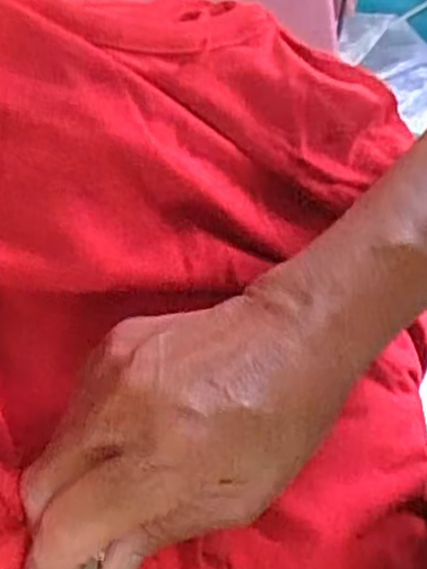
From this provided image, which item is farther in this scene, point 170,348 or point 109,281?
point 109,281

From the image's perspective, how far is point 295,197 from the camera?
36.3cm

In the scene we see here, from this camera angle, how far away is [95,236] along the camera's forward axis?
0.972 feet

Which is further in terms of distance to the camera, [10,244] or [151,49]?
[151,49]

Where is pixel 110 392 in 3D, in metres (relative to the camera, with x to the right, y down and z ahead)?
(-0.035, 0.036, 0.253)

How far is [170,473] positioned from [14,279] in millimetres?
100

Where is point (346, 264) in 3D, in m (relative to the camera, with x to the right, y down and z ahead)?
(0.050, -0.007, 0.295)

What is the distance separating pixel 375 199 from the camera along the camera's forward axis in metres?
0.324

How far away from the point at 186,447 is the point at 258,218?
0.141 meters

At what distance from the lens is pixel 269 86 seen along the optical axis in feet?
1.092

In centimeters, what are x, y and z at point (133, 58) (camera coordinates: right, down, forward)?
(-3.2, -9.0, 30.3)

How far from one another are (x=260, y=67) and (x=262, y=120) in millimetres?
22

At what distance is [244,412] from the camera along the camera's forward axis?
0.252 meters

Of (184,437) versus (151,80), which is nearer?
(184,437)

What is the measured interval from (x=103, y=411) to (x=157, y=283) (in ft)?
0.267

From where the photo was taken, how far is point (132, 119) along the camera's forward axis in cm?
29.6

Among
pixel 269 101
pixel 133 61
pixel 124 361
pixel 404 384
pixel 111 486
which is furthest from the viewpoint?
pixel 404 384

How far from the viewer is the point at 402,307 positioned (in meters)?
0.295

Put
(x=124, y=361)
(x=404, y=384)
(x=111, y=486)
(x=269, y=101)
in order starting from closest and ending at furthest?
(x=111, y=486) → (x=124, y=361) → (x=269, y=101) → (x=404, y=384)

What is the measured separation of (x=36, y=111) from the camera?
0.278 meters

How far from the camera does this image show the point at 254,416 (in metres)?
0.254

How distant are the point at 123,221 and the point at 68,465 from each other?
0.102 meters

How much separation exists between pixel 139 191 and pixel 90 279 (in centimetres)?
4.0
